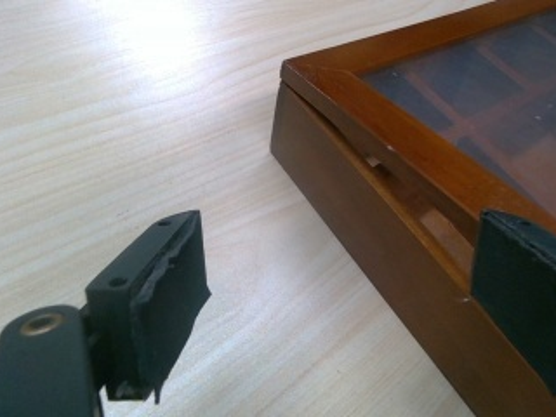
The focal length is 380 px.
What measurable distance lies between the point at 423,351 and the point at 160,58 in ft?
0.780

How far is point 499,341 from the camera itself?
0.130 m

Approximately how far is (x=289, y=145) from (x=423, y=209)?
8.2 centimetres

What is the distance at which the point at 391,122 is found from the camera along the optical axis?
164mm

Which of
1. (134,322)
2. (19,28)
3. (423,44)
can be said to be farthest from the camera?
(19,28)

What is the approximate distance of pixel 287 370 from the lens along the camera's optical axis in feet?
0.529

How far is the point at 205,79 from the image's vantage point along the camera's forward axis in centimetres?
25.1

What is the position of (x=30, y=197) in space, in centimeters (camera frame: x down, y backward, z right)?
(-0.6, -19.1, -12.0)

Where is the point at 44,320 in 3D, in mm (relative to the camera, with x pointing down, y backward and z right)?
(19, -65, -39)

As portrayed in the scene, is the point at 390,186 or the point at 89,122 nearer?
the point at 390,186

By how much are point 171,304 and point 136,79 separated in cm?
20.5

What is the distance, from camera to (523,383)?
127 mm

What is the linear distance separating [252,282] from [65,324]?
0.120 meters

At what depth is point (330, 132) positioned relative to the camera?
176 millimetres

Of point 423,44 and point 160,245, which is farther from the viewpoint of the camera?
point 423,44

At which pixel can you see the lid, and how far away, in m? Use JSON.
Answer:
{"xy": [421, 148], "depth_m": 0.154}

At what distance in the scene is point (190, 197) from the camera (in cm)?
20.2

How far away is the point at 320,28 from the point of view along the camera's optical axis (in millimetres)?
300
